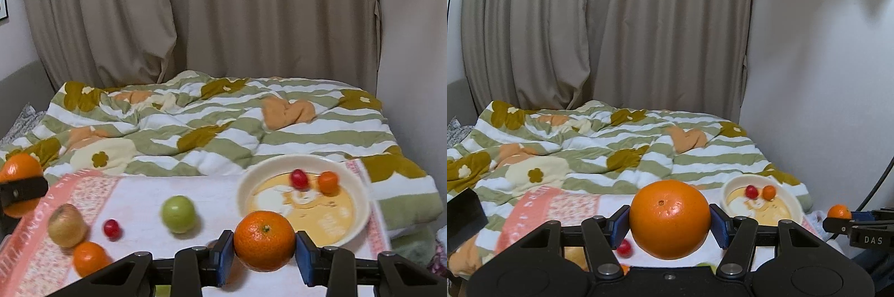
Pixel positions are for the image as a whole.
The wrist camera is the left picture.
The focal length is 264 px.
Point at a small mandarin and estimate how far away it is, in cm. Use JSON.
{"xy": [264, 245], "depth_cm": 12.5}
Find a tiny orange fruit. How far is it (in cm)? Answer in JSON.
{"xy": [328, 182], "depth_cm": 40.5}
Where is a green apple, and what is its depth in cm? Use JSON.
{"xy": [178, 213], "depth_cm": 35.3}
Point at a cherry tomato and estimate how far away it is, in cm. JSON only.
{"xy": [112, 228], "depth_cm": 35.7}
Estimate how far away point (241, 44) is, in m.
1.366
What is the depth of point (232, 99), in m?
1.152
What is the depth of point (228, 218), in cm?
39.6
